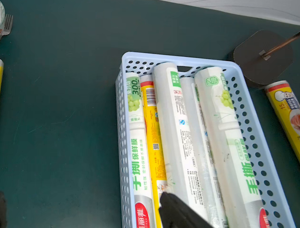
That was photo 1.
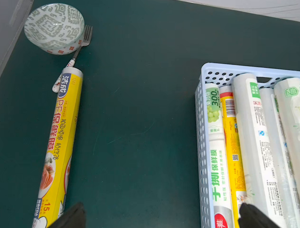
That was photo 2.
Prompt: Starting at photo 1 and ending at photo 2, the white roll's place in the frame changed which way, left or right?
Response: right

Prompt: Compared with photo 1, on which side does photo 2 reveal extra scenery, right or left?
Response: left

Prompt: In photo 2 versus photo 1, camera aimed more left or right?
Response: left

